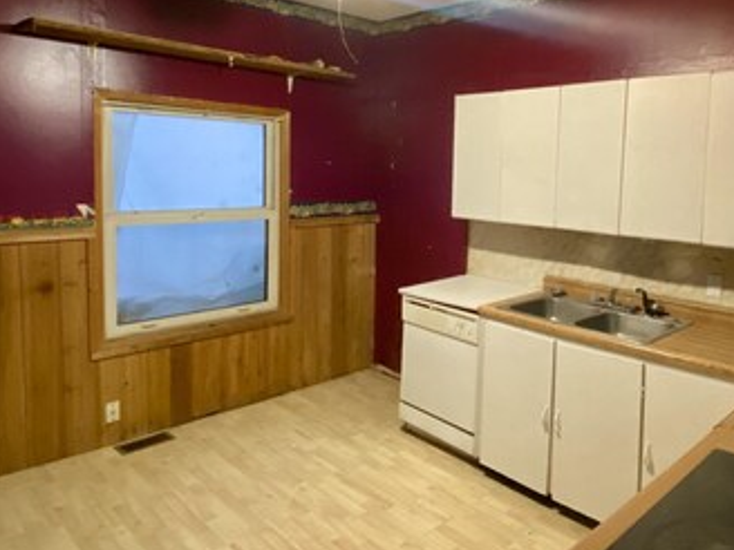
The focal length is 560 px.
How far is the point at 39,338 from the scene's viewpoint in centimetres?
302

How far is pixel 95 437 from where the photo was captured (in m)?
3.25

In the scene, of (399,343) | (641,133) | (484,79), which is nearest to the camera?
(641,133)

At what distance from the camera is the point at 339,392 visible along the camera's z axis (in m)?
3.92

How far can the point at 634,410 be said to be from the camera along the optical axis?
2136 millimetres

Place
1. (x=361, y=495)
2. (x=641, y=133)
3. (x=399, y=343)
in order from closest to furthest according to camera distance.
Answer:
(x=641, y=133) < (x=361, y=495) < (x=399, y=343)

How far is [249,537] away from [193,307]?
4.81ft

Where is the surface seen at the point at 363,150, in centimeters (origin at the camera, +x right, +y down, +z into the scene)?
(1, -92, 403)

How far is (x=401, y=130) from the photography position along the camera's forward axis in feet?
12.7

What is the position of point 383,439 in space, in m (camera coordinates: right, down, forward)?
(0.14, 0.87, 3.25)

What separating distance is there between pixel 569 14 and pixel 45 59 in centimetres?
257

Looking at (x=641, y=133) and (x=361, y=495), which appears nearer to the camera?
(x=641, y=133)

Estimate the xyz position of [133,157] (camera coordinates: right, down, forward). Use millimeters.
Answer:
(-1204, -659, 3196)

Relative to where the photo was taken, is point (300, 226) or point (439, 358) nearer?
point (439, 358)

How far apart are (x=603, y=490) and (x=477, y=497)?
60 cm

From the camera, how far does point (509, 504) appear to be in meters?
2.62

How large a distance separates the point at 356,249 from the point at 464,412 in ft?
5.17

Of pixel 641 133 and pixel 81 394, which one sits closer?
pixel 641 133

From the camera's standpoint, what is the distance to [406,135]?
3.83 meters

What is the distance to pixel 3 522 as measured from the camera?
2.71 m

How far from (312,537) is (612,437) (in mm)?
1273

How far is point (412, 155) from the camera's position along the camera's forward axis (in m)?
3.82

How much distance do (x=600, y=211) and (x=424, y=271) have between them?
1.60 metres
